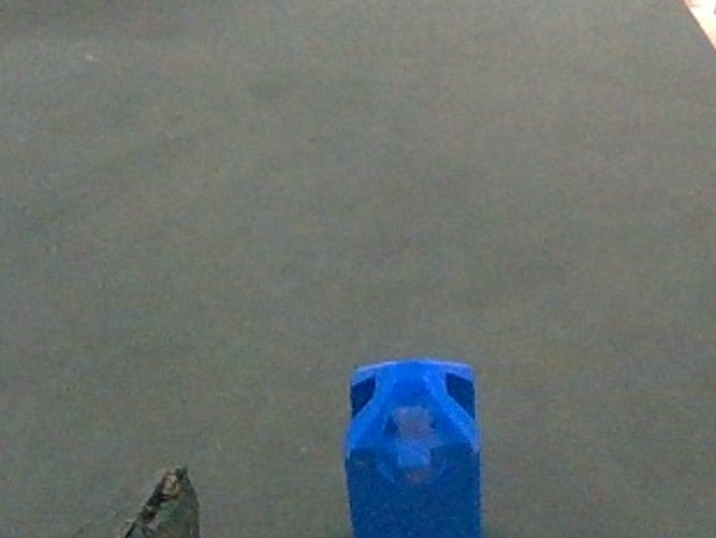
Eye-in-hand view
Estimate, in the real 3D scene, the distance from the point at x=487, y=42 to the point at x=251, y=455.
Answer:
About 682 millimetres.
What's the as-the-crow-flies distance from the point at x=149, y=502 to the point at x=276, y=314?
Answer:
About 445 millimetres.
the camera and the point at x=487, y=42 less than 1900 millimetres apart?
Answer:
Yes.
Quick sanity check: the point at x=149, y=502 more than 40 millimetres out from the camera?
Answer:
Yes.
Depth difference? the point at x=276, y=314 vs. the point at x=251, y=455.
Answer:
About 109 millimetres.
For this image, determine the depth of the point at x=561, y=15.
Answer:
About 1071 millimetres.
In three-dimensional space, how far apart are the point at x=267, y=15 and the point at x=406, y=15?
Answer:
About 162 millimetres.
